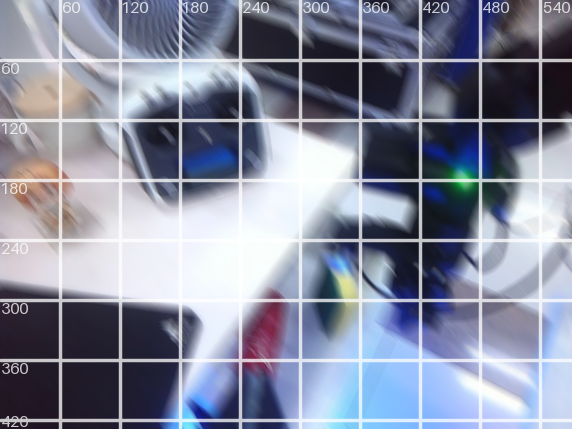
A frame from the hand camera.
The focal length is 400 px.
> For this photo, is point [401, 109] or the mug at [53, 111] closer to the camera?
Should be the mug at [53, 111].
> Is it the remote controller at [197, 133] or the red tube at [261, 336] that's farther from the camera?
Probably the red tube.
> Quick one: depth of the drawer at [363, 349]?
Its depth is about 46.0 cm.
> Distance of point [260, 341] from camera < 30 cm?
No
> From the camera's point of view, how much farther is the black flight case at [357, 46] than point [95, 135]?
I'd say 104.8 cm.
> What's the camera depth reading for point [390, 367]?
Somewhere near 118.6 cm.
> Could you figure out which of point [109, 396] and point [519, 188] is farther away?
Looks like point [519, 188].
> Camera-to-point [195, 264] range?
Approximately 49.0 cm.
